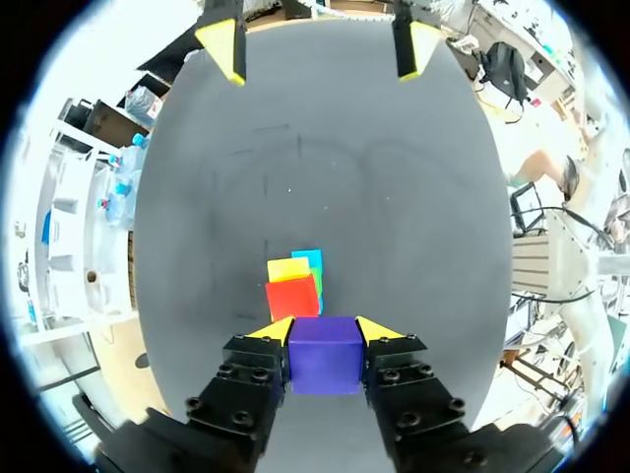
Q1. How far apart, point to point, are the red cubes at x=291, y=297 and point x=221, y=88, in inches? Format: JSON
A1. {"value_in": 16.2}

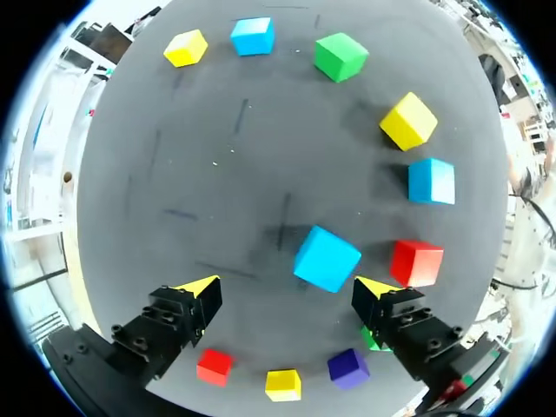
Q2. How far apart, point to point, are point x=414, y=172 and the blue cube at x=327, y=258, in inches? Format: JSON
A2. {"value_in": 3.8}

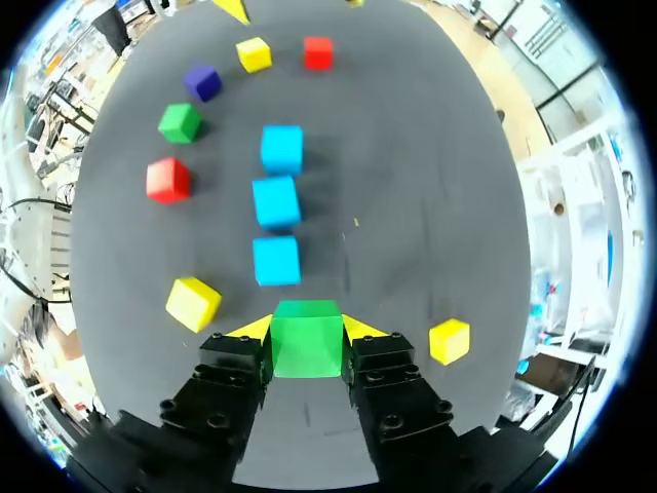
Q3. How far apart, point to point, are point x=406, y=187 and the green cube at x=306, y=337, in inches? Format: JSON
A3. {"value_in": 6.6}

